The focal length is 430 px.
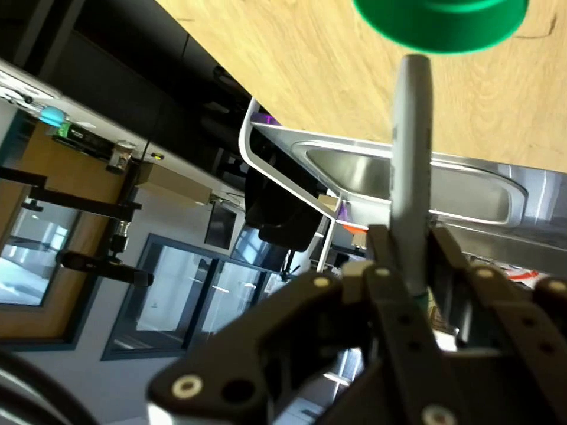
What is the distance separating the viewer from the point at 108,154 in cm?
285.6

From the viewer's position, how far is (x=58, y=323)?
3685mm

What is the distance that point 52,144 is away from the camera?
3192 millimetres

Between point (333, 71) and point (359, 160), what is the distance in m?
0.35

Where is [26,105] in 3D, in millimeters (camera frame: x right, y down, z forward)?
(-1369, -574, 2456)

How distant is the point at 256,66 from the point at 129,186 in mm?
2983

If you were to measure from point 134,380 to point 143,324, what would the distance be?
583 millimetres

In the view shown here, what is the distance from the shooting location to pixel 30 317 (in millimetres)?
3483

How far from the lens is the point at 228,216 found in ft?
13.59

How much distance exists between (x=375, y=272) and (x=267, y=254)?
5.00 m

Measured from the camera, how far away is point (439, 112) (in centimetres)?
49.8

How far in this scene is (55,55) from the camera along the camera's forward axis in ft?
8.66

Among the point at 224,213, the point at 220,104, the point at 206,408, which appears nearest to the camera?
the point at 206,408

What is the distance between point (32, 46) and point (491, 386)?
10.005ft

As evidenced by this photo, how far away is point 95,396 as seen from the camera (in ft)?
13.36

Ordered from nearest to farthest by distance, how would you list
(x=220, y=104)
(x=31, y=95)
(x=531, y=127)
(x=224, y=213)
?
(x=531, y=127)
(x=31, y=95)
(x=220, y=104)
(x=224, y=213)

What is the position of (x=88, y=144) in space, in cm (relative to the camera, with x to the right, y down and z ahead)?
(-118.2, -41.4, 276.9)

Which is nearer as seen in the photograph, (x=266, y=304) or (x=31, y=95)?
(x=266, y=304)

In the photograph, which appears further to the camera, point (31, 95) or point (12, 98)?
point (12, 98)

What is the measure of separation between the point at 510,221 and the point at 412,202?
83.0cm

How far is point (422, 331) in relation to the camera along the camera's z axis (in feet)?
0.30

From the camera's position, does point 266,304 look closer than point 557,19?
Yes

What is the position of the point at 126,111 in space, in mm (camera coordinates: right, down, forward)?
(-1058, -689, 3057)
